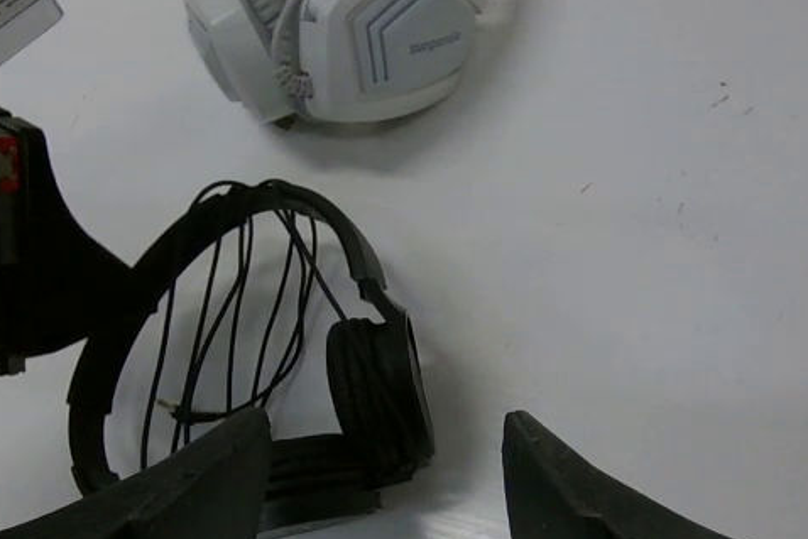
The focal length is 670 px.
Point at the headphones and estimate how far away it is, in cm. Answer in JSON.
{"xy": [365, 39], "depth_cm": 31.6}
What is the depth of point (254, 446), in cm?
13.5
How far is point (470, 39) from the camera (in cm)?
35.8
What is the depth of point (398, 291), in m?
0.34
